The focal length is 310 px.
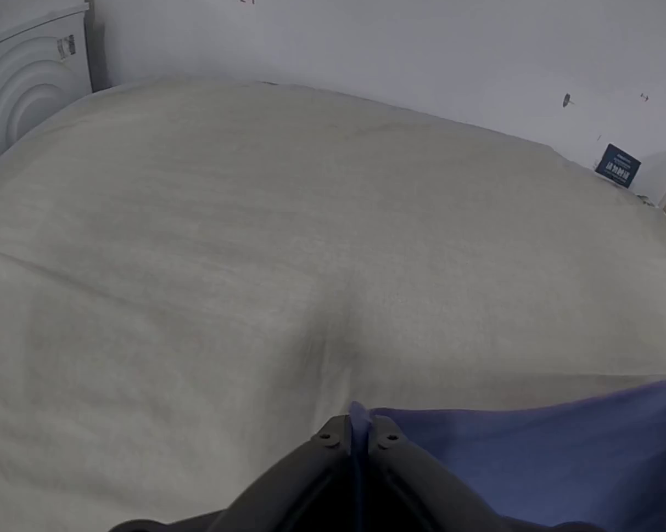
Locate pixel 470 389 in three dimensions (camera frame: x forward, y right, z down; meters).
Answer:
(0.226, 0.113, 0.102)

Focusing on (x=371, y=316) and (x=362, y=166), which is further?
(x=362, y=166)

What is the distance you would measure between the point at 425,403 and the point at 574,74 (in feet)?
3.26

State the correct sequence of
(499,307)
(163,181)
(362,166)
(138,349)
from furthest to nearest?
(362,166)
(163,181)
(499,307)
(138,349)

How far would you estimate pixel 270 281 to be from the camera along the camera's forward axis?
28.1 centimetres

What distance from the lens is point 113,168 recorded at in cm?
39.7

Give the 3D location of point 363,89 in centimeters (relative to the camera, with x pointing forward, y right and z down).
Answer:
(82.0, 8.0, -51.9)

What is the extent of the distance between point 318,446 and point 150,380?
0.612ft

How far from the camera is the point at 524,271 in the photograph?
13.09 inches

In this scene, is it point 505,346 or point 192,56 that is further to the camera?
point 192,56

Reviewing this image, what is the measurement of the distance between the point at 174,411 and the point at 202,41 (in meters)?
1.06

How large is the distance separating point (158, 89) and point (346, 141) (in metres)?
0.61

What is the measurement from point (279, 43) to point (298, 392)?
94.0cm

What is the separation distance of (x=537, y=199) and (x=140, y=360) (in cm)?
61.9

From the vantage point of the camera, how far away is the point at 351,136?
532 mm

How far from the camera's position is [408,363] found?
239 millimetres

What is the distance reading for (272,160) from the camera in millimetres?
434

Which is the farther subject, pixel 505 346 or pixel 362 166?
pixel 362 166

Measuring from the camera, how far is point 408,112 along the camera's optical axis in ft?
2.44

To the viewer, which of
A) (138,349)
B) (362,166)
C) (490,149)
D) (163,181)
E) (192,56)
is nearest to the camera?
(138,349)

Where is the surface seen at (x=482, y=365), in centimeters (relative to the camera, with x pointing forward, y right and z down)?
(24.2, 13.0, 8.7)

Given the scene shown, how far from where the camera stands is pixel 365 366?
0.23 meters

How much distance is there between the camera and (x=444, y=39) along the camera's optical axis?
0.67 metres
